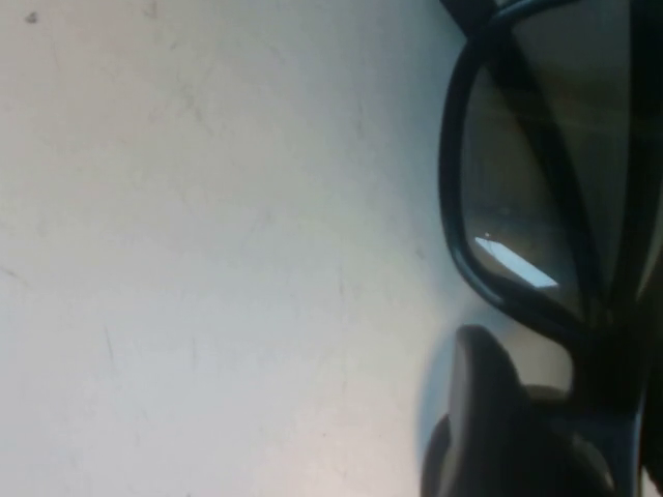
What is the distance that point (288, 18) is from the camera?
13.0 cm

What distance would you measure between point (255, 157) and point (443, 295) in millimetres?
53

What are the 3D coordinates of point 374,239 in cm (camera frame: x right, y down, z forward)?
(1.0, -0.5, 14.3)

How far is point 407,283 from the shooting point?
0.478ft

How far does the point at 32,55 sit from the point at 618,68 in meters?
0.12

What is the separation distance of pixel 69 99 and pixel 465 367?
0.331ft

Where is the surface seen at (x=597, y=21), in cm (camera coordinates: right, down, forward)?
(5.2, -4.7, 12.3)

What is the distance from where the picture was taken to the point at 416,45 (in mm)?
130

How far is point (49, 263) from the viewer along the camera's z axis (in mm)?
149

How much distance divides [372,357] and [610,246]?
0.191 ft

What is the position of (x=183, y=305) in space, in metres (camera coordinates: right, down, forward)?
(-0.035, 0.011, 0.150)

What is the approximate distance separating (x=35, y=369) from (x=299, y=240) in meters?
0.07

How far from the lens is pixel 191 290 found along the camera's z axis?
14.9 cm

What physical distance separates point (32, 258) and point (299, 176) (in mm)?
66

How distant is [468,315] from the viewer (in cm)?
14.7

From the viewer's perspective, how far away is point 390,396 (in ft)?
0.51

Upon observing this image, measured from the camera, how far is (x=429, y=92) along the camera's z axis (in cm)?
13.2

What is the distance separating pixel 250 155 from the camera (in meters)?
0.14
